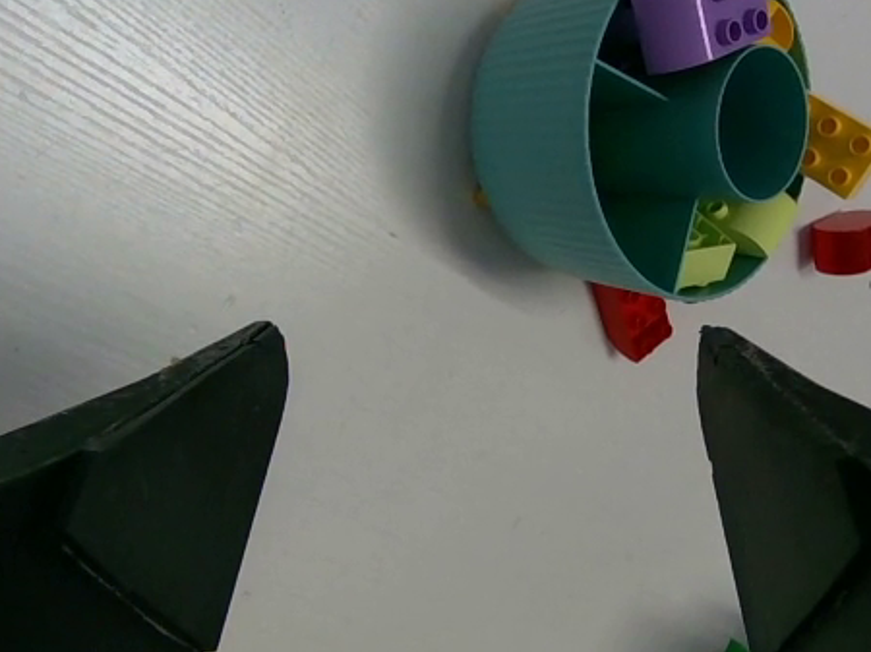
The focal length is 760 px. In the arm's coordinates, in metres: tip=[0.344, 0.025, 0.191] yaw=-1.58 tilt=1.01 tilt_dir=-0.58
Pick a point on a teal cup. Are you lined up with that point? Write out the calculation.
Teal cup: at (548, 113)
Where the gripper would land, going straight down: (192, 267)
Error right in the image ≈ 0.105 m
Error up in the image ≈ 0.058 m
Image right, in the arm's axes = (cos(yaw), sin(yaw)) = (cos(-1.58), sin(-1.58)) = (-0.009, -1.000)
Image up, in the arm's axes = (-sin(yaw), cos(yaw)) = (1.000, -0.009)
Move = error right × image right + error up × image up = 0.105 × (-0.009, -1.000) + 0.058 × (1.000, -0.009) = (0.057, -0.106) m
Target = tip + move = (0.344, 0.025) + (0.057, -0.106) = (0.401, -0.081) m
Length of the move = √(0.057² + (-0.106)²) = 0.120 m
Lined up (within 0.02 m)? 0.120 ≥ 0.02, so no
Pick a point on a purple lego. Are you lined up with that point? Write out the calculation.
Purple lego: at (701, 10)
Where the gripper would land, going straight down: (192, 267)
Error right in the image ≈ 0.134 m
Error up in the image ≈ 0.092 m
Image right, in the arm's axes = (cos(yaw), sin(yaw)) = (cos(-1.58), sin(-1.58)) = (-0.009, -1.000)
Image up, in the arm's axes = (-sin(yaw), cos(yaw)) = (1.000, -0.009)
Move = error right × image right + error up × image up = 0.134 × (-0.009, -1.000) + 0.092 × (1.000, -0.009) = (0.091, -0.135) m
Target = tip + move = (0.344, 0.025) + (0.091, -0.135) = (0.435, -0.110) m
Length of the move = √(0.091² + (-0.135)²) = 0.163 m
Lined up (within 0.02 m)? 0.163 ≥ 0.02, so no
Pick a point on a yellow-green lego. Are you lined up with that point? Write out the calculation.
Yellow-green lego: at (726, 240)
Where the gripper would land, going straight down: (192, 267)
Error right in the image ≈ 0.197 m
Error up in the image ≈ 0.007 m
Image right, in the arm's axes = (cos(yaw), sin(yaw)) = (cos(-1.58), sin(-1.58)) = (-0.009, -1.000)
Image up, in the arm's axes = (-sin(yaw), cos(yaw)) = (1.000, -0.009)
Move = error right × image right + error up × image up = 0.197 × (-0.009, -1.000) + 0.007 × (1.000, -0.009) = (0.005, -0.197) m
Target = tip + move = (0.344, 0.025) + (0.005, -0.197) = (0.349, -0.172) m
Length of the move = √(0.005² + (-0.197)²) = 0.197 m
Lined up (within 0.02 m)? 0.197 ≥ 0.02, so no
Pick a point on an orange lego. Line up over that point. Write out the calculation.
Orange lego: at (846, 146)
Where the gripper would land, going straight down: (192, 267)
Error right in the image ≈ 0.237 m
Error up in the image ≈ 0.049 m
Image right, in the arm's axes = (cos(yaw), sin(yaw)) = (cos(-1.58), sin(-1.58)) = (-0.009, -1.000)
Image up, in the arm's axes = (-sin(yaw), cos(yaw)) = (1.000, -0.009)
Move = error right × image right + error up × image up = 0.237 × (-0.009, -1.000) + 0.049 × (1.000, -0.009) = (0.047, -0.237) m
Target = tip + move = (0.344, 0.025) + (0.047, -0.237) = (0.391, -0.212) m
Length of the move = √(0.047² + (-0.237)²) = 0.242 m
Lined up to begin with (within 0.02 m)? 0.242 ≥ 0.02, so no
